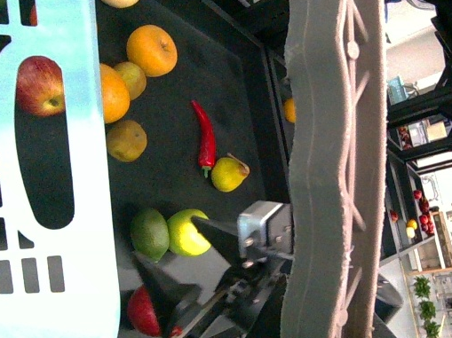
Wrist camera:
width of the pear?

3.0in

Please give distance of the red chili at (205, 137) from the pear at (231, 173).

3.6in

